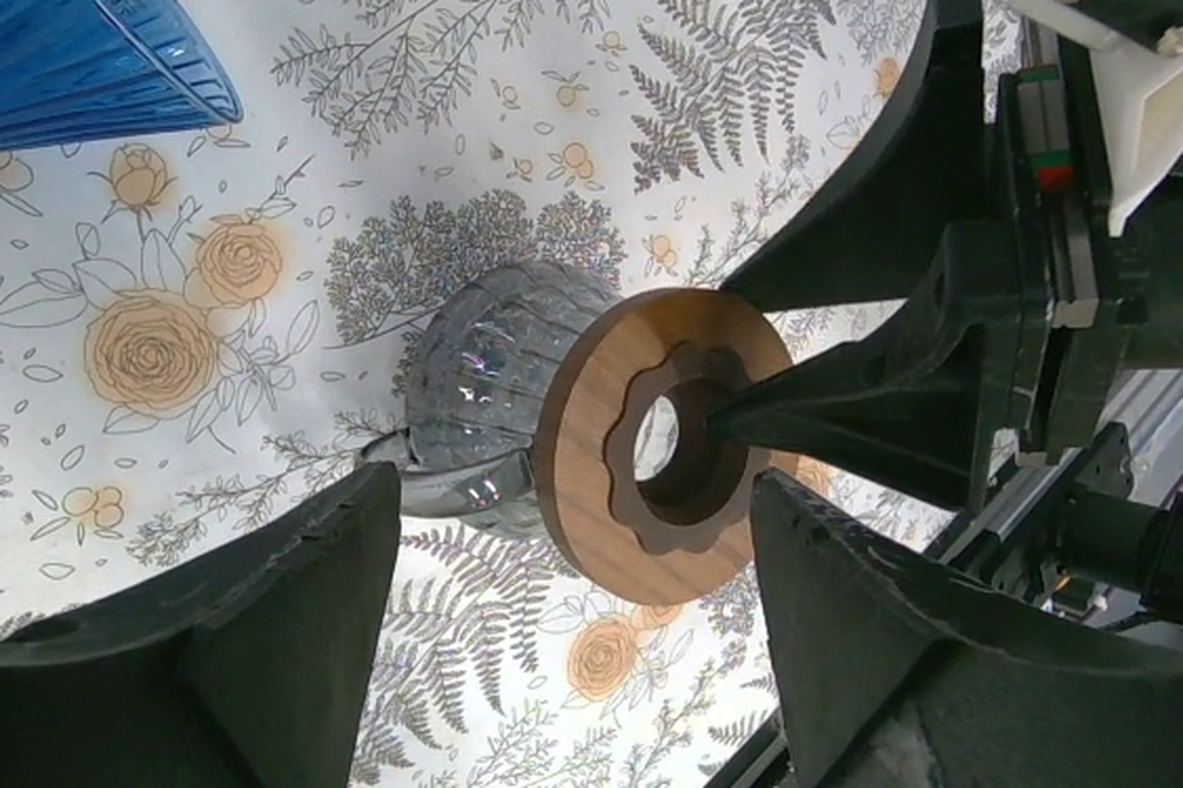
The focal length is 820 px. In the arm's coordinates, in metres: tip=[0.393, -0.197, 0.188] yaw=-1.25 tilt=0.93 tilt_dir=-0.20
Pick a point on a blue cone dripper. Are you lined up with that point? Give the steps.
Blue cone dripper: pixel (47, 36)
Where the gripper would land if lowered straight down: (304, 387)
Gap right in the image ≈ -0.074 m
Gap up in the image ≈ 0.106 m
Image right, in the arm's axes = (cos(yaw), sin(yaw)) = (cos(-1.25), sin(-1.25)) = (0.315, -0.949)
Image up, in the arm's axes = (-sin(yaw), cos(yaw)) = (0.949, 0.315)
Move = gap right × image right + gap up × image up = -0.074 × (0.315, -0.949) + 0.106 × (0.949, 0.315) = (0.077, 0.104) m
Goal = tip + move = (0.393, -0.197) + (0.077, 0.104) = (0.470, -0.093) m
Length of the move = √(0.077² + 0.104²) = 0.129 m
Lined up (within 0.02 m)? 0.129 ≥ 0.02, so no
